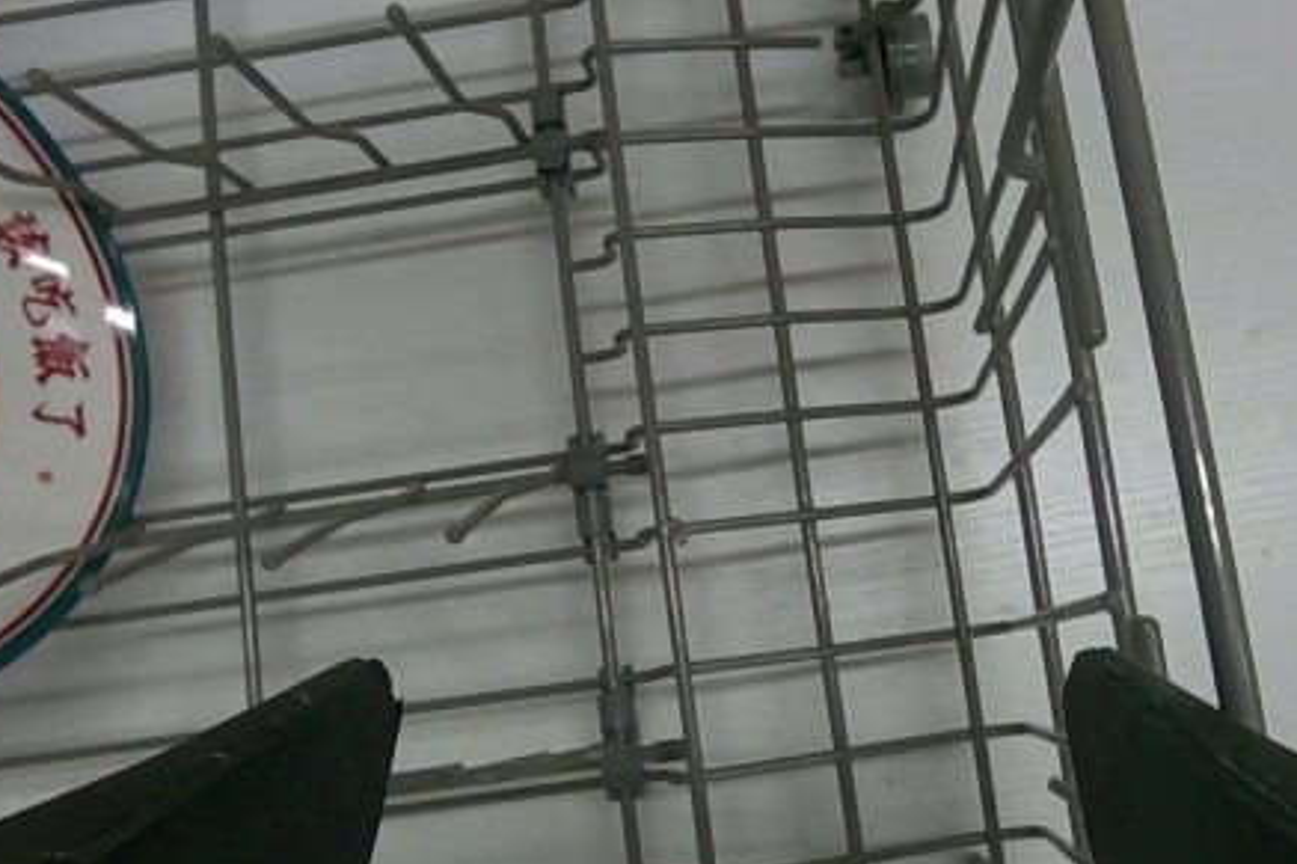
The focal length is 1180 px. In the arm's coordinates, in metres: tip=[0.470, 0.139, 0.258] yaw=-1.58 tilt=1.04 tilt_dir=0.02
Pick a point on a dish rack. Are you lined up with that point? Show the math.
Dish rack: at (698, 446)
Where the gripper would land if lowered vertically: (790, 708)
Offset right in the picture ≈ -0.029 m
Offset up in the picture ≈ 0.084 m
Picture right, in the arm's axes = (cos(yaw), sin(yaw)) = (cos(-1.58), sin(-1.58)) = (-0.009, -1.000)
Picture up, in the arm's axes = (-sin(yaw), cos(yaw)) = (1.000, -0.009)
Move = offset right × picture right + offset up × picture up = -0.029 × (-0.009, -1.000) + 0.084 × (1.000, -0.009) = (0.084, 0.028) m
Target = tip + move = (0.470, 0.139) + (0.084, 0.028) = (0.554, 0.167) m
Distance to move = √(0.084² + 0.028²) = 0.089 m
Lined up (within 0.02 m)? 0.089 ≥ 0.02, so no
